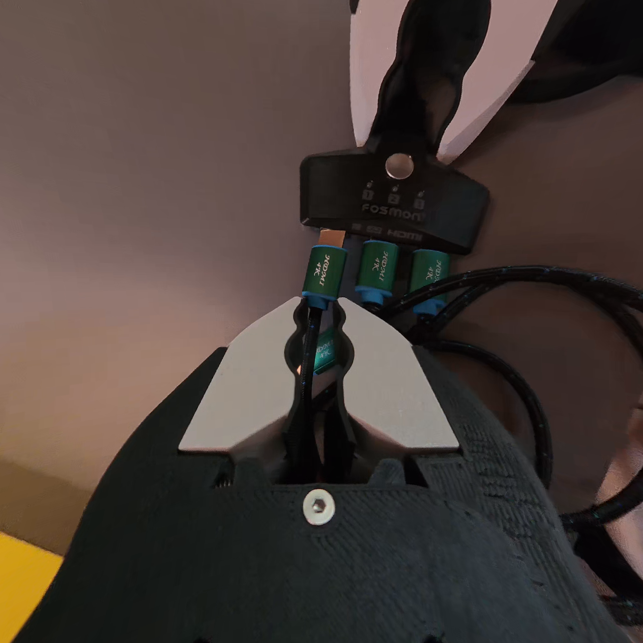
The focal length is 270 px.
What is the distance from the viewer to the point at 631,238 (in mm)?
150

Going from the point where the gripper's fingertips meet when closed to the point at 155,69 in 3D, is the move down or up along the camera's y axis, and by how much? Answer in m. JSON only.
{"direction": "up", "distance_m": 0.155}

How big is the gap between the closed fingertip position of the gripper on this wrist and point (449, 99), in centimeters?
14.5

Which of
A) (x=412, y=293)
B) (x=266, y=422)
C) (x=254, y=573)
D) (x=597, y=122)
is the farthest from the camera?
(x=597, y=122)

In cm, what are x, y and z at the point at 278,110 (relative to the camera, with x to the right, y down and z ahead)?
(-2.7, -13.2, 16.9)

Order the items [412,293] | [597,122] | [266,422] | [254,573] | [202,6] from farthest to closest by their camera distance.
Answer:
[202,6], [597,122], [412,293], [266,422], [254,573]

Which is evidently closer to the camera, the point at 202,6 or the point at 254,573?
the point at 254,573

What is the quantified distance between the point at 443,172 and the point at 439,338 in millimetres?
87

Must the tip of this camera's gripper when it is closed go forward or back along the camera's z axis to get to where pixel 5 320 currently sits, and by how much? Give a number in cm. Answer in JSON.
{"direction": "forward", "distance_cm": 3.5}

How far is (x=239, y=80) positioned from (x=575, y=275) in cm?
21.4

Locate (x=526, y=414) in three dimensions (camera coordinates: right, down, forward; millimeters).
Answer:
(115, 52, 151)

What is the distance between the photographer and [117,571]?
42mm

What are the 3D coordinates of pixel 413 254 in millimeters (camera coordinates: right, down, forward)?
(48, -35, 141)

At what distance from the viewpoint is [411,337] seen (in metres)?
0.145

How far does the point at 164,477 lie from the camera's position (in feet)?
0.190

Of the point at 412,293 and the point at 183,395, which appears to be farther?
the point at 412,293

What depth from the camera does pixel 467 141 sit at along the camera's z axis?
0.460 feet

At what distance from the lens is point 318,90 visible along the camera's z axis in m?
0.167

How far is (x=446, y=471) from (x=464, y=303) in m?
0.106

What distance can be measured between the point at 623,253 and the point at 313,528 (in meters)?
0.211

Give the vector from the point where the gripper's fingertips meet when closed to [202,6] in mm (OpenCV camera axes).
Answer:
(-77, -195, 31)

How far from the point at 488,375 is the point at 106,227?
0.253 metres

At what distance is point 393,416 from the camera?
7.0cm

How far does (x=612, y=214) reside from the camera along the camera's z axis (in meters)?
0.151

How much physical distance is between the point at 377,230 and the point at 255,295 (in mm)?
81

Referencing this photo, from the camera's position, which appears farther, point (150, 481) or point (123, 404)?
point (123, 404)

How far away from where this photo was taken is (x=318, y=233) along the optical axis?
0.539ft
